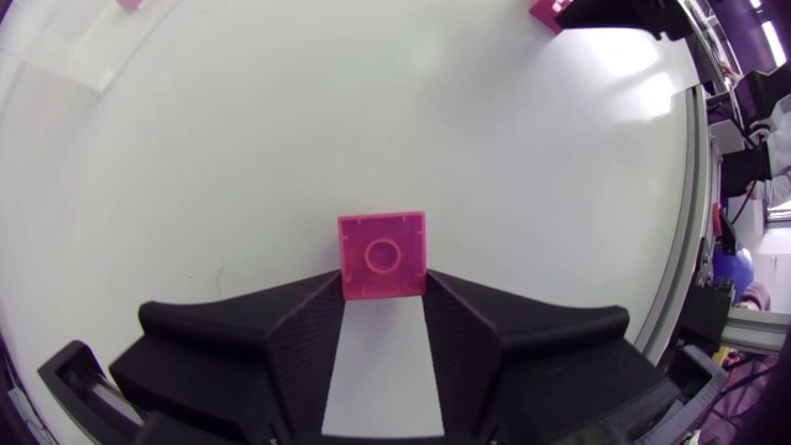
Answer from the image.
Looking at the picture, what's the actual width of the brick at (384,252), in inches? Probably around 1.3in.
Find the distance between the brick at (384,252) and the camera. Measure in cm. Depth: 10.5cm.
